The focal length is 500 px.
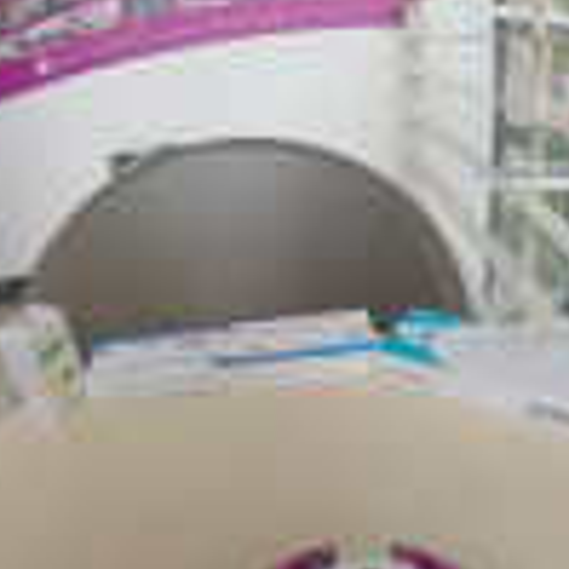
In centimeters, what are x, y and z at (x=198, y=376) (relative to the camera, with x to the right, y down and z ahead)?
(-6.4, 6.5, 35.9)

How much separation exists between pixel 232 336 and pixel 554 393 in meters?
0.241

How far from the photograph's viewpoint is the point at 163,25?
1.864m

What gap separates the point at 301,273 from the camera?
3.213 ft

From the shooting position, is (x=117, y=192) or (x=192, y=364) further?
(x=117, y=192)

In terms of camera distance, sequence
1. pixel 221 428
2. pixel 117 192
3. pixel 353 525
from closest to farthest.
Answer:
pixel 353 525 → pixel 221 428 → pixel 117 192

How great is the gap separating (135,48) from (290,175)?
1.396m

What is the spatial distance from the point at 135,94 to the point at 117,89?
0.089 meters

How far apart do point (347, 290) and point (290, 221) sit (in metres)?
0.175

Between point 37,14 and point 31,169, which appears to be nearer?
point 37,14

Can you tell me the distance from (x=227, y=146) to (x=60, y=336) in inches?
28.50

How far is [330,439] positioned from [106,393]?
18.1cm

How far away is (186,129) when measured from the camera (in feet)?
6.826

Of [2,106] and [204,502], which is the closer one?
[204,502]

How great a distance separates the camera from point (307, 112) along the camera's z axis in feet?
6.639

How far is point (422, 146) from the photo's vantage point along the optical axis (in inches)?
71.67

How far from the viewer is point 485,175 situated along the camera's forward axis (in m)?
1.110

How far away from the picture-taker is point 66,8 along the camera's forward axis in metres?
1.798

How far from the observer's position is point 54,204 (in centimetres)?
224.3

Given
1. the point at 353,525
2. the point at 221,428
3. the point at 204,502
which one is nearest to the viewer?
the point at 353,525

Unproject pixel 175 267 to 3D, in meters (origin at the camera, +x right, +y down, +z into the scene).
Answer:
(-0.214, -0.037, 0.970)

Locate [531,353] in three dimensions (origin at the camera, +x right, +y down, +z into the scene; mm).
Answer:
(168, 45, 312)

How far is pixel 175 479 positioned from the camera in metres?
0.284
